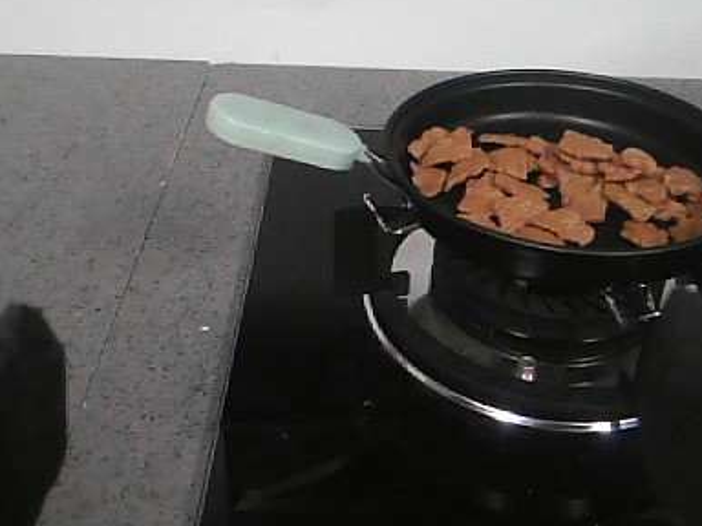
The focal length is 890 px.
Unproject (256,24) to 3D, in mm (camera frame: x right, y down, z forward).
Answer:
(-69, -175, 648)

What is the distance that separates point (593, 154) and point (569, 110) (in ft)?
0.228

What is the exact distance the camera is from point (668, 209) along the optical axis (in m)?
0.393

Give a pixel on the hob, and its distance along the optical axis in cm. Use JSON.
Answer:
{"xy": [324, 459], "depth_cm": 36.8}

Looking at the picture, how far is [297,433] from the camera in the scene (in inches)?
14.92

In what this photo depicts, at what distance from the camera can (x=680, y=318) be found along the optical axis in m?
0.102

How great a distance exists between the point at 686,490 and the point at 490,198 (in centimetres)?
31.0

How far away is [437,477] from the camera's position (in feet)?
1.187

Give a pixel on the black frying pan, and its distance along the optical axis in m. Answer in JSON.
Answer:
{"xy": [580, 167], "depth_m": 0.403}

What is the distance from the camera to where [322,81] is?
644 millimetres

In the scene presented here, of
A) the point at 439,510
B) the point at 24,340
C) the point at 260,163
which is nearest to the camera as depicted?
the point at 24,340

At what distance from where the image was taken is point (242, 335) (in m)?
0.425

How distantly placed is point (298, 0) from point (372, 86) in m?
0.081

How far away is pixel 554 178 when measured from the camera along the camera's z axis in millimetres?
413

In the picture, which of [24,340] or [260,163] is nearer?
[24,340]

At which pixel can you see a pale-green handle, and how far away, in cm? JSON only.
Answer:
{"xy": [284, 132], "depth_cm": 35.7}

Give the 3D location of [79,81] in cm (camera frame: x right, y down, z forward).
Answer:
(-19.2, -12.9, 63.5)

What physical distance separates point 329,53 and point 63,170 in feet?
0.725

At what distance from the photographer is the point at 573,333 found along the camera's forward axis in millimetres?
389

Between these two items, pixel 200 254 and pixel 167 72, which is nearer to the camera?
pixel 200 254
